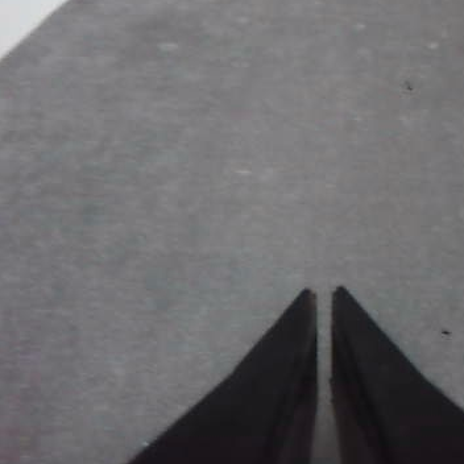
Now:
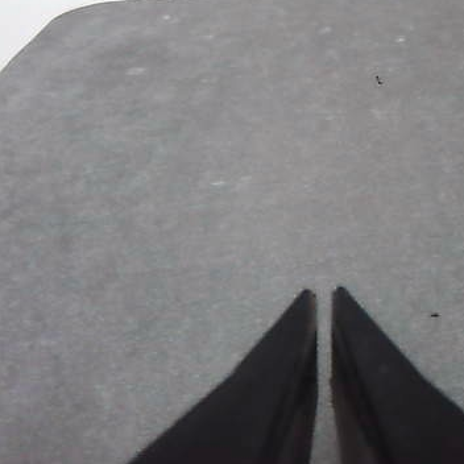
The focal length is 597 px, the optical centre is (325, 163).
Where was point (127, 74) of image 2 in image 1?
[159, 48]
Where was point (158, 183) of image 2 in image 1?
[183, 165]
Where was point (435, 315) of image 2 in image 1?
[446, 332]
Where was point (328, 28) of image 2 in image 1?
[362, 25]
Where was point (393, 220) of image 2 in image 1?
[412, 231]
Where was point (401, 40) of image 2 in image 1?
[434, 46]
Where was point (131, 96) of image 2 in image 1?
[161, 72]
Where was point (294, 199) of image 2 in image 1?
[316, 198]
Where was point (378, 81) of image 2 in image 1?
[408, 86]
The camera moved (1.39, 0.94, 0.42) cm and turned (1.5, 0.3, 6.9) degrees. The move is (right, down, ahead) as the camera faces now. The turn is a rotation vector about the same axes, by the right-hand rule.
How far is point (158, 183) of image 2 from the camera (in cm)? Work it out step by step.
Match in image 1: (183, 165)
Lens distortion: small
Corrected for the turn = (183, 165) rotated by (-1.5, -0.3, -6.9) degrees = (182, 198)
Disparity in x = 182 - 158 = 24 px
Pixels from centre = 182 - 325 = -143 px
Depth = (focal length * move right - pixels from centre * move ahead) / disparity = (597 * 1.39 - (-143) * 0.42) / 24 = (829.83 - (-60.06)) / 24 = 889.89 / 24 = 37.1 cm
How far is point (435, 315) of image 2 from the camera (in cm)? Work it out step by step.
Match in image 1: (446, 332)
Lens distortion: small
Corrected for the turn = (446, 332) rotated by (-1.5, -0.3, -6.9) degrees = (464, 333)
Disparity in x = 464 - 435 = 29 px
Pixels from centre = 464 - 325 = 139 px
Depth = (focal length * move right - pixels from centre * move ahead) / disparity = (597 * 1.39 - 139 * 0.42) / 29 = (829.83 - 58.38) / 29 = 771.45 / 29 = 26.6 cm
